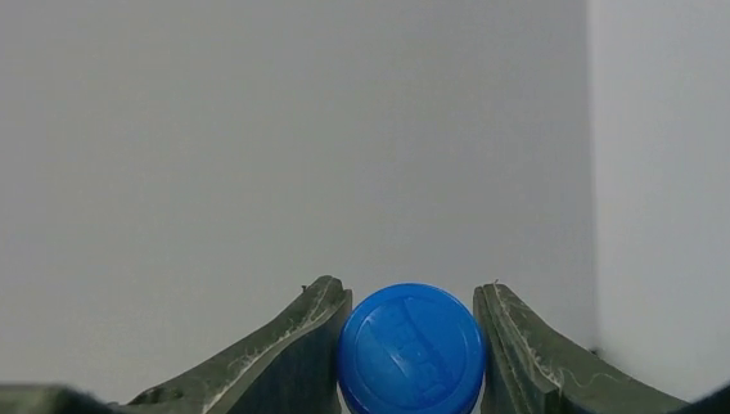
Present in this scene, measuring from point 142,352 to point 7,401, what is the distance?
24.81 inches

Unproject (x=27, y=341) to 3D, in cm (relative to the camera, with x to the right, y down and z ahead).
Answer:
(-32.8, 13.2, 57.4)

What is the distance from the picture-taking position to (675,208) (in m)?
0.536

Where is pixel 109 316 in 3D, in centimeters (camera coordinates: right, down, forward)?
(-25.5, 11.1, 58.5)

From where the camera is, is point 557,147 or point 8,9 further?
point 557,147

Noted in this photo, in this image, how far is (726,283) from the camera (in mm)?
491

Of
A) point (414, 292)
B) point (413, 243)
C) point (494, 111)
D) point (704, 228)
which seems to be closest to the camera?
point (414, 292)

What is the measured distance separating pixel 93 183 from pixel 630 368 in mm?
676

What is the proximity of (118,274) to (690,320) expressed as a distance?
59.1cm

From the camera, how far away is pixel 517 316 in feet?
0.356

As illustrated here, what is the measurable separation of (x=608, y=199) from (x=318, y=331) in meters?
0.631

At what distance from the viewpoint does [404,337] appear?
0.349ft

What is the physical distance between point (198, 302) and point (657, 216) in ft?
1.627

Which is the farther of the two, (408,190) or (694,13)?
(408,190)

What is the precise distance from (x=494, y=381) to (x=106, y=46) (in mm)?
482

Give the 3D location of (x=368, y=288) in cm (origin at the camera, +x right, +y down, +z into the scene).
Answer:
(0.5, 9.5, 64.9)

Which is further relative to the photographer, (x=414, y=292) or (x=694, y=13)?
(x=694, y=13)

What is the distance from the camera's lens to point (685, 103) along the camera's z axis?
1.576 feet

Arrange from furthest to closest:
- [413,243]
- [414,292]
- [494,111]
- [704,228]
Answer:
[413,243]
[494,111]
[704,228]
[414,292]

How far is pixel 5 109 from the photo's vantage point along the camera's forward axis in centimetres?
48.9

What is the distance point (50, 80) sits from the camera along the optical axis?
0.490 meters

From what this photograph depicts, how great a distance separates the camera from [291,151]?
0.560 meters

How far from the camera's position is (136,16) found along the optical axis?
48.6 centimetres
